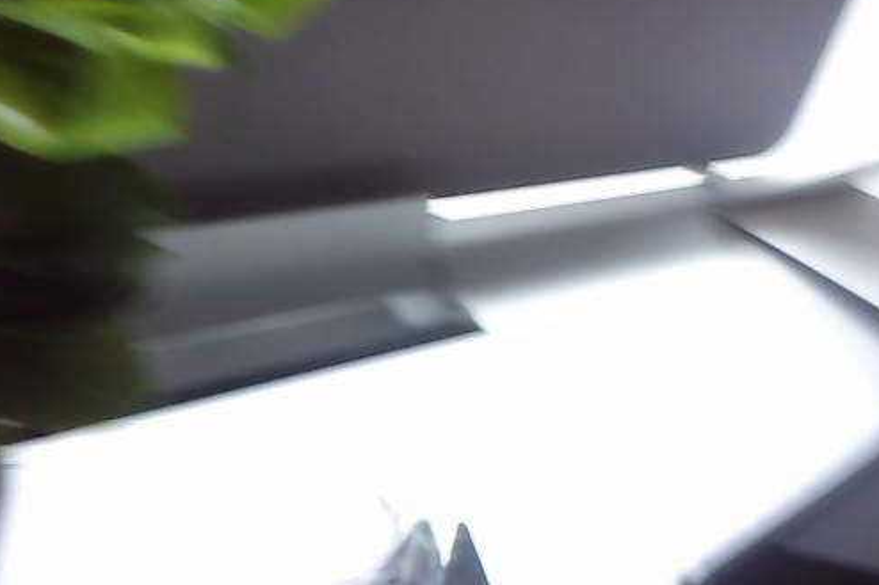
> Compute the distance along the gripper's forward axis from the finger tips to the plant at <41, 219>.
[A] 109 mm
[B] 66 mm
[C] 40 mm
B
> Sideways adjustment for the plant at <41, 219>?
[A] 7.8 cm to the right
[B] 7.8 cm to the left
B
